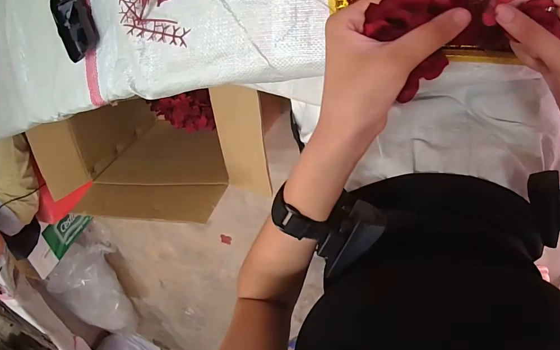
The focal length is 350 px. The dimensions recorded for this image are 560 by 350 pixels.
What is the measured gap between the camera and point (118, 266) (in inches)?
68.89

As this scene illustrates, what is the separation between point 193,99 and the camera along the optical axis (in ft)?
3.19

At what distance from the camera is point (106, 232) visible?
1.64m

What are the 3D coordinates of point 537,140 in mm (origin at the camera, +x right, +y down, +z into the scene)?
(272, -46, 297)

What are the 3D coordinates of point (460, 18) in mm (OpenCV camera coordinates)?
(104, -102, 179)

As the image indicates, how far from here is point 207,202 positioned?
72.2cm

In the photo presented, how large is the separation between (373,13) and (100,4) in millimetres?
370

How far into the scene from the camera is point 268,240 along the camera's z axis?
314 mm

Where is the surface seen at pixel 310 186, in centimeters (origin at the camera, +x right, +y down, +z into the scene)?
(2.2, 0.9, 25.7)

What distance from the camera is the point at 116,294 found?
5.499 feet

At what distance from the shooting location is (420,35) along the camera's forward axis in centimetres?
18.6

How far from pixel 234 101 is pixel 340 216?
40.9cm

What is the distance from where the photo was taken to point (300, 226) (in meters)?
0.27

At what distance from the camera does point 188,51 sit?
0.36 meters
